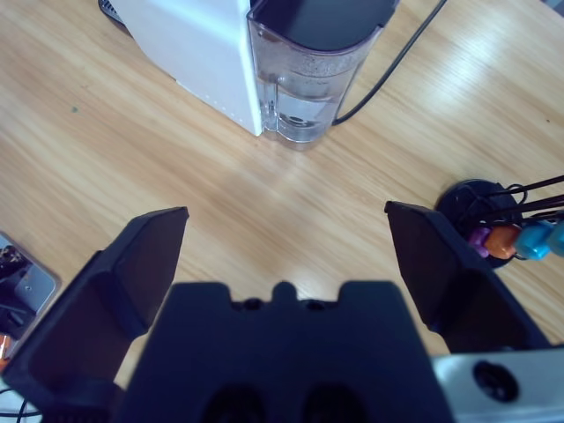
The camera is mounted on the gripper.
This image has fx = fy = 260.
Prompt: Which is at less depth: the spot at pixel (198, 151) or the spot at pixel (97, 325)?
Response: spot at pixel (97, 325)

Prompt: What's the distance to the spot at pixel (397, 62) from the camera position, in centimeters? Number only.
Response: 33.4

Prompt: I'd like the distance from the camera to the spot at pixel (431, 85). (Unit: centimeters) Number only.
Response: 33.7

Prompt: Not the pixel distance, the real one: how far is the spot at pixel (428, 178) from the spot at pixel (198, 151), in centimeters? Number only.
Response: 28.5

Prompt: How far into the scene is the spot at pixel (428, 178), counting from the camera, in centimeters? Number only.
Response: 32.5

